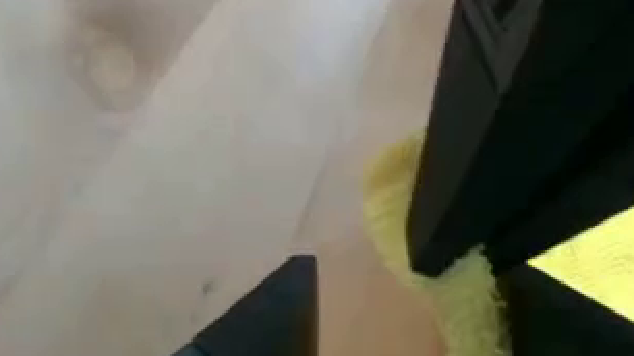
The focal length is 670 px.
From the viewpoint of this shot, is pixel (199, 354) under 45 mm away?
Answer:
no
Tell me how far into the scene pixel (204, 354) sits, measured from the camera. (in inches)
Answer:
approx. 2.8 in
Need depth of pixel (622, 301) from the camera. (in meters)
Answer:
approx. 0.182 m
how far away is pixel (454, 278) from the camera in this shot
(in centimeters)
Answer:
approx. 9.5 cm
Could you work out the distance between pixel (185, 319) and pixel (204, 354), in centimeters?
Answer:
approx. 6.0 cm
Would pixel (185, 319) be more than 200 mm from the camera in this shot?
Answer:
no
